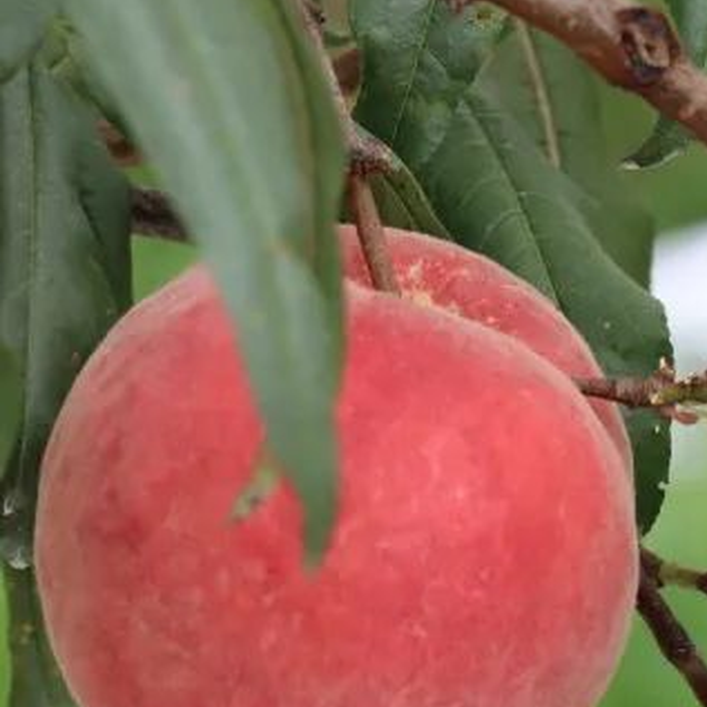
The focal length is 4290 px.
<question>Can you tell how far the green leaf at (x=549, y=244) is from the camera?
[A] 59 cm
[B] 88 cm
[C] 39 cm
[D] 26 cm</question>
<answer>A</answer>
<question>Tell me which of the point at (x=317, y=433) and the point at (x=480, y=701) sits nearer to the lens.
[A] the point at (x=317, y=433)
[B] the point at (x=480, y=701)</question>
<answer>A</answer>
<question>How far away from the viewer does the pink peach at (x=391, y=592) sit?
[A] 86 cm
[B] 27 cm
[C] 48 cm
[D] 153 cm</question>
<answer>C</answer>
